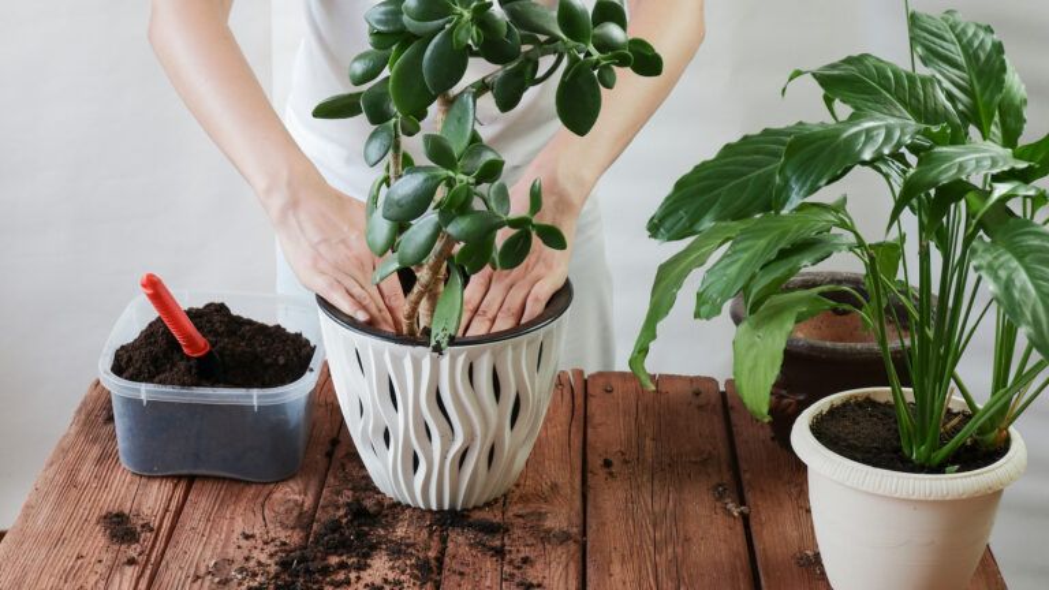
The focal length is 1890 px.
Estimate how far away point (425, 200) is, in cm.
134.9
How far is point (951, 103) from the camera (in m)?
1.45
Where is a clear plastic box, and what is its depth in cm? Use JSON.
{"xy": [213, 410], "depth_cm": 154.6}
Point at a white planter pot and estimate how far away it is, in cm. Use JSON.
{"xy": [445, 404], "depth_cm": 146.8}
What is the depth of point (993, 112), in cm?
143.8
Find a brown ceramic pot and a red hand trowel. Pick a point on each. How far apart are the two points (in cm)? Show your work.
Brown ceramic pot: at (824, 354), depth ~ 158.3 cm
Red hand trowel: at (182, 327), depth ~ 154.5 cm
Gap in the image plane ~ 53.2 cm
Depth gap = 158.3 - 154.5 = 3.8 cm
Total distance = sqrt(gap in the image plane**2 + depth gap**2) = sqrt(53.2**2 + 3.8**2) = 53.3 cm
